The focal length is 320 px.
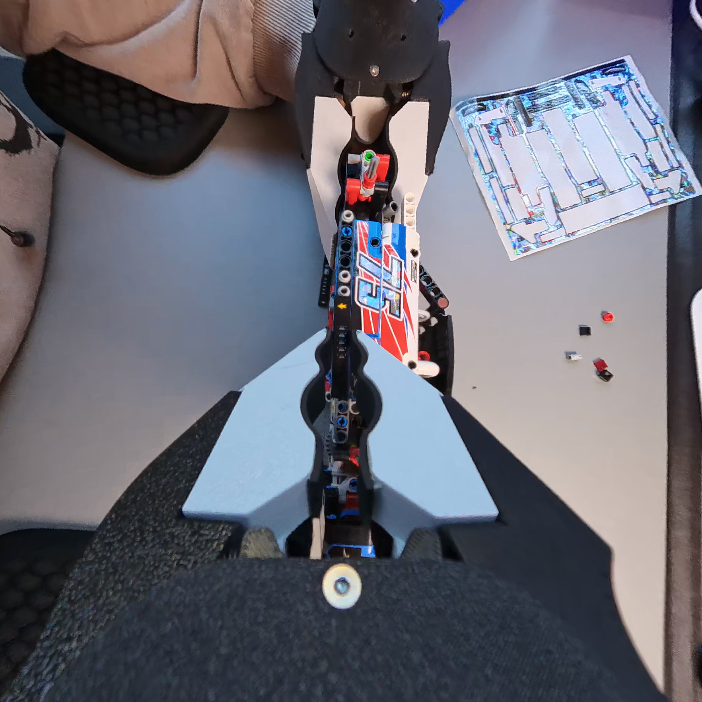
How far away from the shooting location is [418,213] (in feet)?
1.011

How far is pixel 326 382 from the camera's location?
0.163 metres

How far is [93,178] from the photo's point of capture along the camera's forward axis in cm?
30.2

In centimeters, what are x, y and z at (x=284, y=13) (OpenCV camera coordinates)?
(-4.9, -24.5, 24.1)

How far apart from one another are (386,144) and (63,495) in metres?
0.364

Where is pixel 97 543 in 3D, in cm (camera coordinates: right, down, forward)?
(-4.7, 3.6, 5.7)

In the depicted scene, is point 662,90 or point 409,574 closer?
point 409,574

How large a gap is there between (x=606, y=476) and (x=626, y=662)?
294 mm

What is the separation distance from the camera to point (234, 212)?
30.2 cm

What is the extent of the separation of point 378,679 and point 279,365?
0.082m

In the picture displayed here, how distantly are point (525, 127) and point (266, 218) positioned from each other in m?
0.268

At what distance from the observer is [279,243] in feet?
0.980

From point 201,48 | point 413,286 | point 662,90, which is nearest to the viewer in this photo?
point 413,286

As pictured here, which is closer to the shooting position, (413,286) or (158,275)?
(413,286)

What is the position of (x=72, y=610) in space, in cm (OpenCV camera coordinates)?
(-4.4, 4.1, 4.8)

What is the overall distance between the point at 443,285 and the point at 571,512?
253 millimetres

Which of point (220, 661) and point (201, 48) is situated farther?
point (201, 48)

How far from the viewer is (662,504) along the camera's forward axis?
27.0cm

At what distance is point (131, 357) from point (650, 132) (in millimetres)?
533

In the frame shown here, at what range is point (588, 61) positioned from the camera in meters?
0.341

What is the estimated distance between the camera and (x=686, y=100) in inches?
13.25

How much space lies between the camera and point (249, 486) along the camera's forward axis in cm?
6.7

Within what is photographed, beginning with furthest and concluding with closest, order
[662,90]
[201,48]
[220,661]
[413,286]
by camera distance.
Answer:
[662,90], [201,48], [413,286], [220,661]
